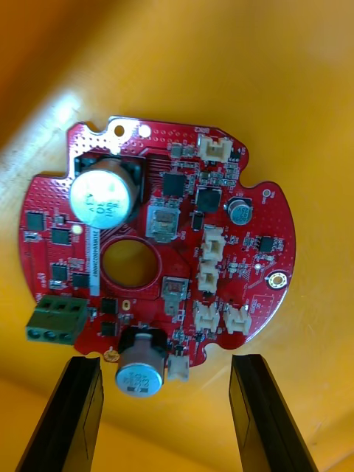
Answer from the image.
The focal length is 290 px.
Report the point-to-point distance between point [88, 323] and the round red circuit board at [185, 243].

0.047 m

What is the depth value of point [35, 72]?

0.079 m

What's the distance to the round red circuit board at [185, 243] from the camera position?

0.091 m

